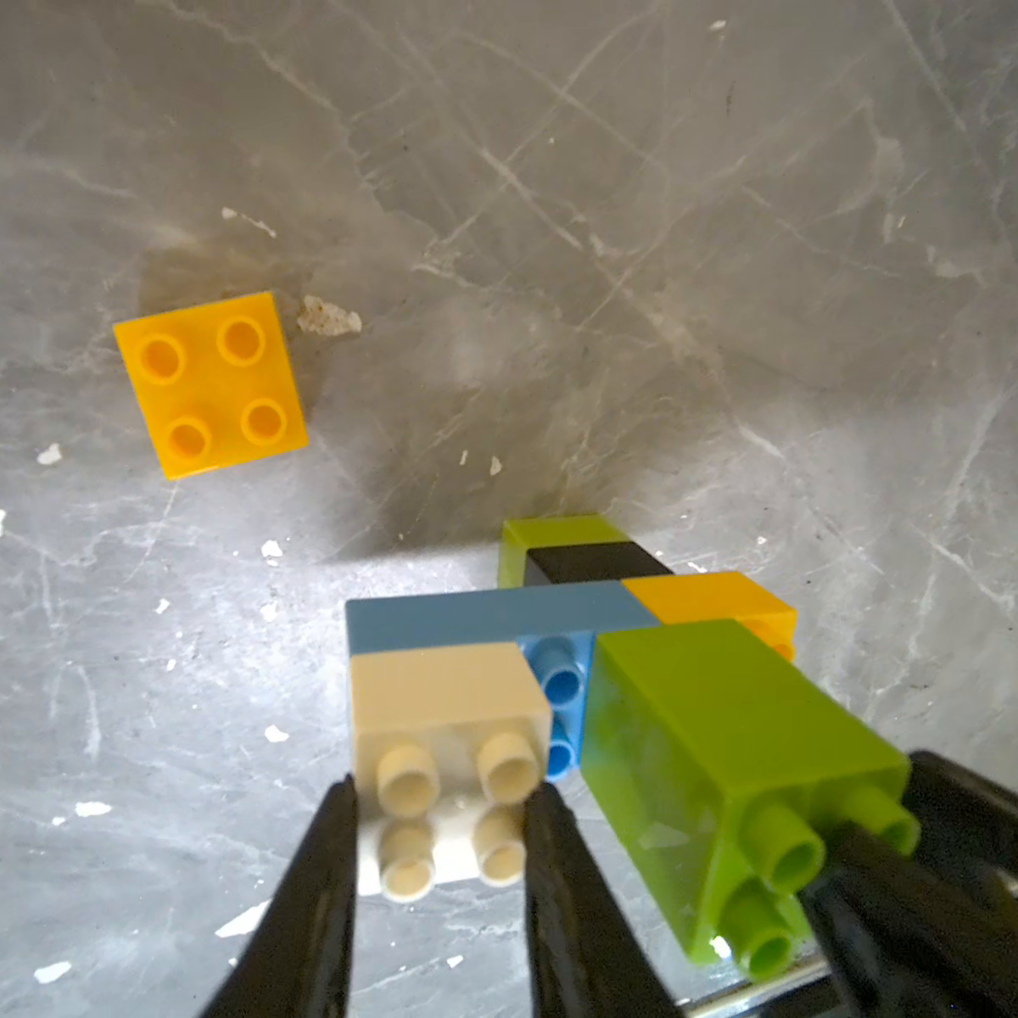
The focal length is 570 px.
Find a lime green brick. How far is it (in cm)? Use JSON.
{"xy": [729, 765], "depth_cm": 8.0}
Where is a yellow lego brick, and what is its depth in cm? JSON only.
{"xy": [209, 366], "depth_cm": 11.7}
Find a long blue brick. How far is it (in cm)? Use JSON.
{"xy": [554, 620], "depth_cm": 11.4}
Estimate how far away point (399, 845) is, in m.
0.089
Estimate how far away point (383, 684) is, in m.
0.096
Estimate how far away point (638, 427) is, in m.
0.166
